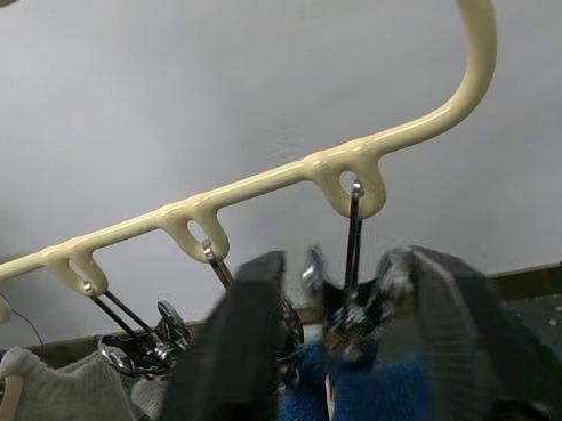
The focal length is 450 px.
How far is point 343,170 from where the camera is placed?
0.16 metres

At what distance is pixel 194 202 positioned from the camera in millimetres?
178

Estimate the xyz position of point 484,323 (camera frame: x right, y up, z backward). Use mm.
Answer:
(33, -18, -70)

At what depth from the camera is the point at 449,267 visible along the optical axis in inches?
3.37

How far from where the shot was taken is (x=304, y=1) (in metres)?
0.73

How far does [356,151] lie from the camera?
157 millimetres

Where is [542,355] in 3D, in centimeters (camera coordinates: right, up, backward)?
(4.0, -2.2, -6.6)

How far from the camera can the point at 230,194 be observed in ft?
0.56

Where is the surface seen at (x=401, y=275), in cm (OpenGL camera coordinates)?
(2.8, -1.5, -10.3)

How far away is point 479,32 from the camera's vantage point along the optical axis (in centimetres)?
11.3

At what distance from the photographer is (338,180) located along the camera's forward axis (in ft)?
0.53

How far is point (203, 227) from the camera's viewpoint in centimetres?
18.7
